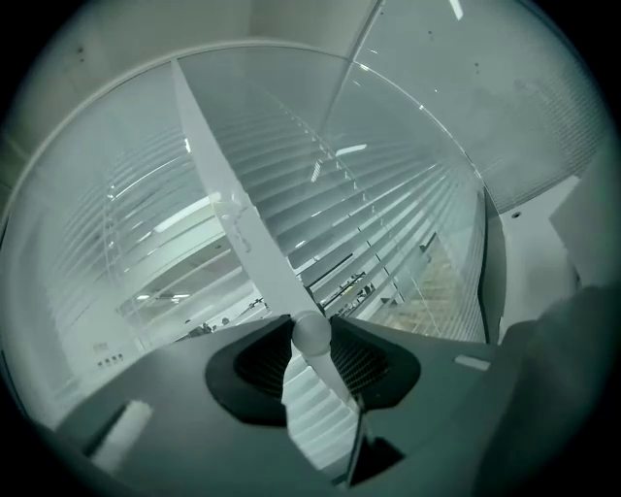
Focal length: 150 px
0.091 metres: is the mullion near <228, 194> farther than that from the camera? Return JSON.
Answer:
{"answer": true}
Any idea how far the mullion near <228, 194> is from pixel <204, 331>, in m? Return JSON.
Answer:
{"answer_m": 0.13}
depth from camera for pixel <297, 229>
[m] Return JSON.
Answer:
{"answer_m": 0.16}
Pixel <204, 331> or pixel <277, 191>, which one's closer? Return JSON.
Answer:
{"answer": "pixel <204, 331>"}
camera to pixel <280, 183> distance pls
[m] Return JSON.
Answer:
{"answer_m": 0.17}
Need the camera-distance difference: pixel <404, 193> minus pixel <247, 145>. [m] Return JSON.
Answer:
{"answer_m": 0.06}
